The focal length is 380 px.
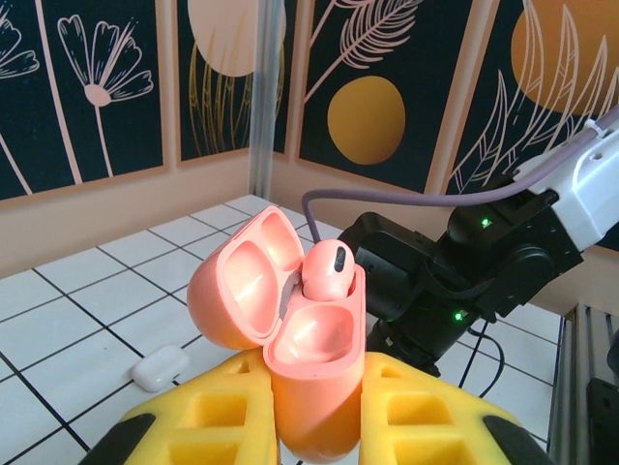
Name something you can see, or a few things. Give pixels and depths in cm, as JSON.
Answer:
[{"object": "white case", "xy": [160, 367], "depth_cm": 42.4}, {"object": "salmon-pink charging case", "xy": [314, 387], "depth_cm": 7.3}]

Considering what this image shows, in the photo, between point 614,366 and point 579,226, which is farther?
point 614,366

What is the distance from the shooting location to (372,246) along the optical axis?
10.75 inches

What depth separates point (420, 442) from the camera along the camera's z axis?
0.193 ft

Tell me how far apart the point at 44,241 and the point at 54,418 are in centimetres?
32.7

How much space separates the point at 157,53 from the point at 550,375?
0.78m

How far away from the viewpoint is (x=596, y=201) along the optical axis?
0.25 metres

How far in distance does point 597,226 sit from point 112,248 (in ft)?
2.20

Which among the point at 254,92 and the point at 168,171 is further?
the point at 254,92

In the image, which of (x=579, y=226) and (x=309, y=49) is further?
(x=309, y=49)

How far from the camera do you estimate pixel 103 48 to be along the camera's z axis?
57.8 cm

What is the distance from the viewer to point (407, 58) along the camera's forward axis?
0.71 metres

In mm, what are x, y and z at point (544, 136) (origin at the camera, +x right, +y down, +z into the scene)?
(394, -164, 632)

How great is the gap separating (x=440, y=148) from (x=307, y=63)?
34.2 cm

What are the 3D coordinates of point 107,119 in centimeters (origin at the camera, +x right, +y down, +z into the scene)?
(-32.6, -18.7, 61.9)

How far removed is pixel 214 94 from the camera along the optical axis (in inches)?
31.04

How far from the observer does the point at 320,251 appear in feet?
0.36

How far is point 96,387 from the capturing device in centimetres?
40.8
